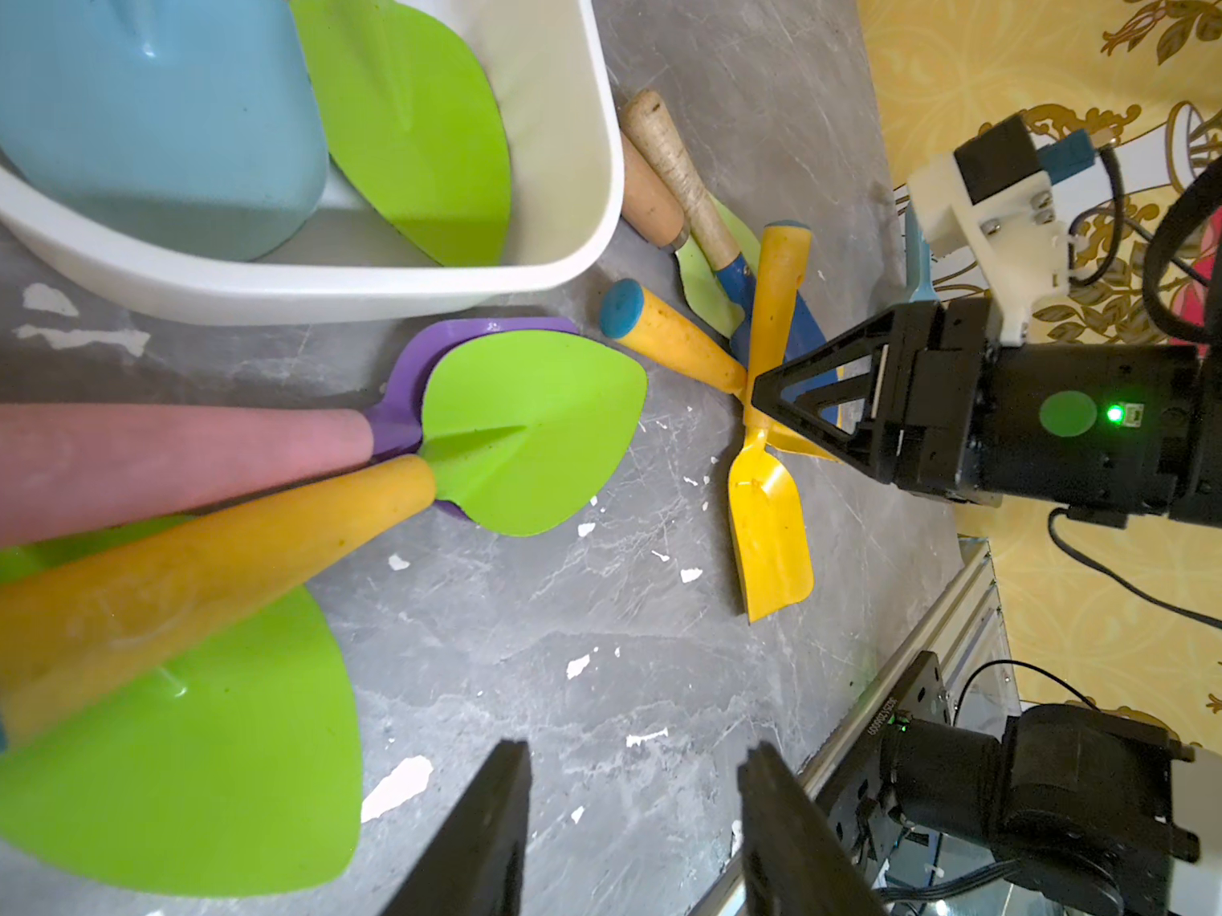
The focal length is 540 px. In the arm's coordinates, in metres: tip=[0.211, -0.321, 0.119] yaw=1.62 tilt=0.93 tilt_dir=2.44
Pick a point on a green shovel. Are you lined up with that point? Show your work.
Green shovel: pixel (536, 424)
Where the gripper would land, going straight down: (393, 674)
Gap right in the picture ≈ 0.049 m
Gap up in the picture ≈ 0.087 m
Picture right, in the arm's axes = (cos(yaw), sin(yaw)) = (cos(1.62), sin(1.62)) = (-0.049, 0.999)
Picture up, in the arm's axes = (-sin(yaw), cos(yaw)) = (-0.999, -0.049)
Move = gap right × picture right + gap up × picture up = 0.049 × (-0.049, 0.999) + 0.087 × (-0.999, -0.049) = (-0.089, 0.045) m
Target = tip + move = (0.211, -0.321) + (-0.089, 0.045) = (0.122, -0.276) m
Length of the move = √((-0.089)² + 0.045²) = 0.100 m
Lined up (within 0.02 m)? 0.100 ≥ 0.02, so no
